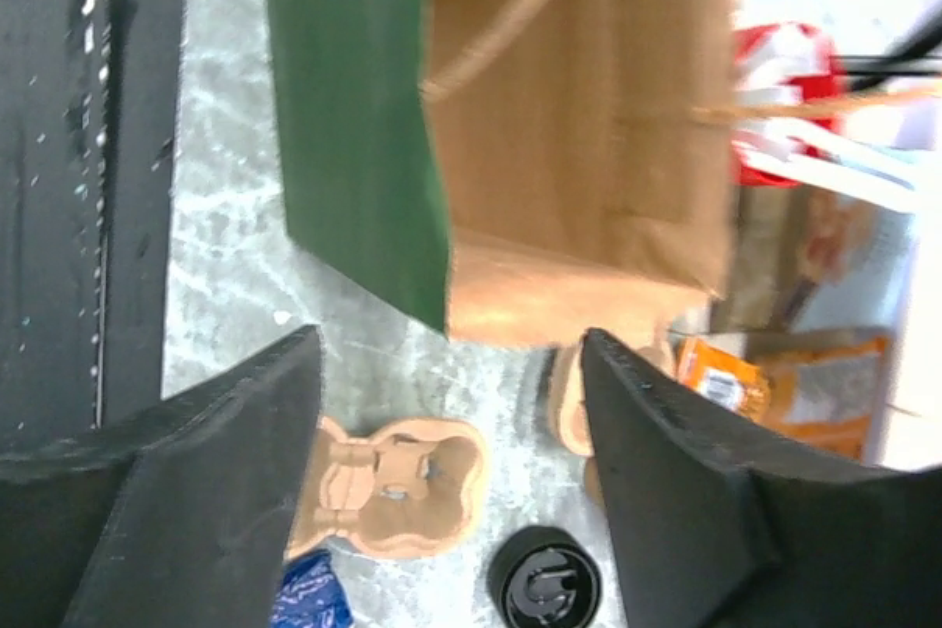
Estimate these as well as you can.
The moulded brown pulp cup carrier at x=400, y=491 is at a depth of 19 inches.
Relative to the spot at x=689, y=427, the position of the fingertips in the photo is higher.
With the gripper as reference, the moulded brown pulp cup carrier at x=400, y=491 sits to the left.
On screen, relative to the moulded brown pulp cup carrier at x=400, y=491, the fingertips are higher.
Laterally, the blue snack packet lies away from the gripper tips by 4 inches left.
